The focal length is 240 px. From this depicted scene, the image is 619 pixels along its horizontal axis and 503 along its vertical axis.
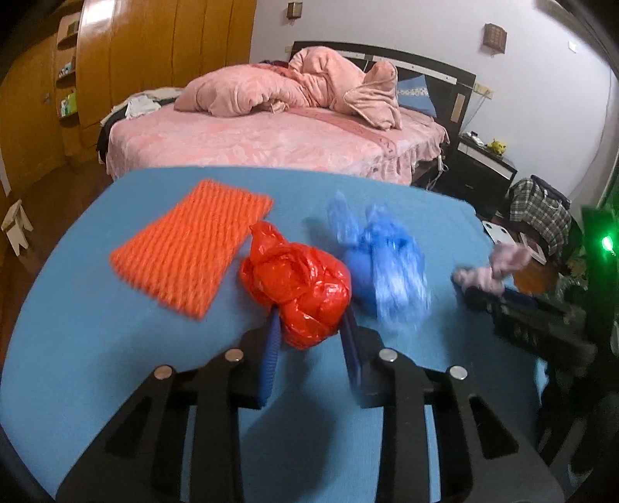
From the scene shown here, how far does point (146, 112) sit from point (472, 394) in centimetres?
143.7

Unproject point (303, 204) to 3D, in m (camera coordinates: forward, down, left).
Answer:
(0.257, -0.055, 0.008)

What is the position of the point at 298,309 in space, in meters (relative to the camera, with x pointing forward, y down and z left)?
(0.111, 0.026, 0.006)

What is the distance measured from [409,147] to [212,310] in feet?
3.325

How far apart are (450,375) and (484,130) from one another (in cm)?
214.4

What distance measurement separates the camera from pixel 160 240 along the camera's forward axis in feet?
0.532

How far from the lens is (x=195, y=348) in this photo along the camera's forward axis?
0.131 m

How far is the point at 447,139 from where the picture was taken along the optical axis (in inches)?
56.51

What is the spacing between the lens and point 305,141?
1.922 ft

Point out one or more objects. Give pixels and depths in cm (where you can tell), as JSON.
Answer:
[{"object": "orange foam net", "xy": [190, 243]}, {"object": "crumpled blue plastic bag", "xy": [387, 267], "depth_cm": 15.1}, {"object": "knotted red plastic bag", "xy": [302, 290], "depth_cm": 11.2}]

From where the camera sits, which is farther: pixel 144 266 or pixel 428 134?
pixel 428 134

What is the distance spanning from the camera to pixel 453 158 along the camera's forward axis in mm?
1377

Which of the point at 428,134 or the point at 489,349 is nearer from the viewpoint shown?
the point at 489,349

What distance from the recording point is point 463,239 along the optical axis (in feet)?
0.856

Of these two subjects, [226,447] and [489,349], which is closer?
[226,447]

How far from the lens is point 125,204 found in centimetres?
22.9

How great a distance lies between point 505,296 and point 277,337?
0.217 metres

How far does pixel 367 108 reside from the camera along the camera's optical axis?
795 millimetres
